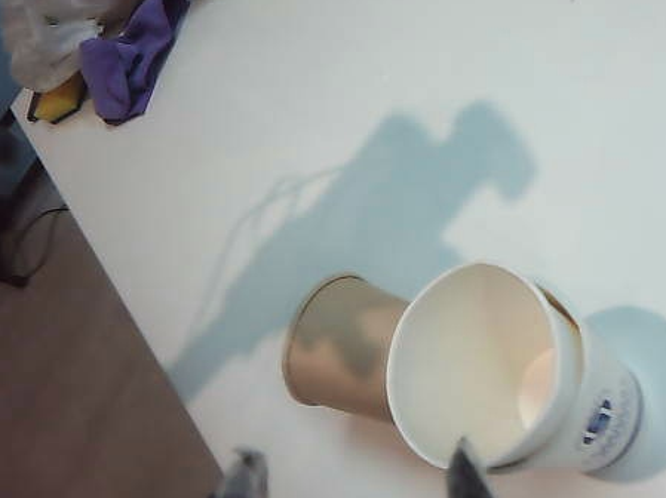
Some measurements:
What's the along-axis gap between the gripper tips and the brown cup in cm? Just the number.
19.6
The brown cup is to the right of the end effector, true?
No
